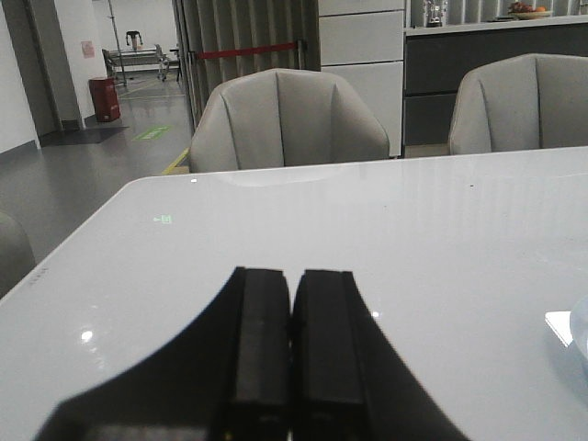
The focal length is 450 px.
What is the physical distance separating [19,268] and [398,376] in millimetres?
790

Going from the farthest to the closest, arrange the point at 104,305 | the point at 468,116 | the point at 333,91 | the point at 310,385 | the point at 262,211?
the point at 333,91 → the point at 468,116 → the point at 262,211 → the point at 104,305 → the point at 310,385

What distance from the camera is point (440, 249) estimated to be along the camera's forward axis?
1.769 feet

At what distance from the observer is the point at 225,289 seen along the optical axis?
10.1cm

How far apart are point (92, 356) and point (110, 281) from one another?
13.7 centimetres

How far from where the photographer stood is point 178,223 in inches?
26.76

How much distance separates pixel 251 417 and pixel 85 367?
0.382m

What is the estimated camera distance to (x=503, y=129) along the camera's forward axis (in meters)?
1.039

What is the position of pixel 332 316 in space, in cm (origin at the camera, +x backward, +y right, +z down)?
(-9.2, 0.8, 2.4)

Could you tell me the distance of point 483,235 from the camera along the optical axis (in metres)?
0.566

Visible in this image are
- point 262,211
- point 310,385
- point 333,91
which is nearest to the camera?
point 310,385

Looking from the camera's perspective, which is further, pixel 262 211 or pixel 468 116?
pixel 468 116

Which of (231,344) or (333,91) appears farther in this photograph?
(333,91)

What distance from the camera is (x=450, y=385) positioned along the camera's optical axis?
34.1 cm

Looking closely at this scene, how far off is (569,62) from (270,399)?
1.196 m

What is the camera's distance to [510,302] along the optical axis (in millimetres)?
432

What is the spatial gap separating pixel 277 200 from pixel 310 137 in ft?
1.446

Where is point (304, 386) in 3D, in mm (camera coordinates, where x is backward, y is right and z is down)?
(-73, 2, 30)

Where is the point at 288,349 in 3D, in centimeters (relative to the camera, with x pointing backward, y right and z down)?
(-8.4, -0.1, 2.8)

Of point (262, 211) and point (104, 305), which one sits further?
point (262, 211)

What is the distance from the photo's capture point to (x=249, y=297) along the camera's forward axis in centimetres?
10.0

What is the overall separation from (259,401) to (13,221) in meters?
0.806

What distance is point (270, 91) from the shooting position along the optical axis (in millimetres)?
1151
